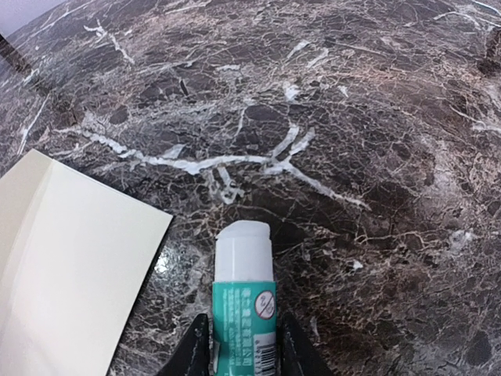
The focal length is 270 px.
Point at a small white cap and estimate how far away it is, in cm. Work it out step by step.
Location: (244, 260)
Edge pixels: (216, 251), (271, 251)
Size in the image = 271 - 216 = 55 px
Actual size ~ 2.1 cm
Distance from the camera = focal length * actual size / size in the image = 270 * 2.1 / 55 = 10.3 cm
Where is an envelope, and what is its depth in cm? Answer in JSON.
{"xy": [81, 242], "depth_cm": 13.4}
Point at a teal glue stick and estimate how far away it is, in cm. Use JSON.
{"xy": [244, 287], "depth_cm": 9.0}
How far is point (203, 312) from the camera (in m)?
0.108
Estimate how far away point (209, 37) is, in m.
0.182
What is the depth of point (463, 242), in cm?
9.5
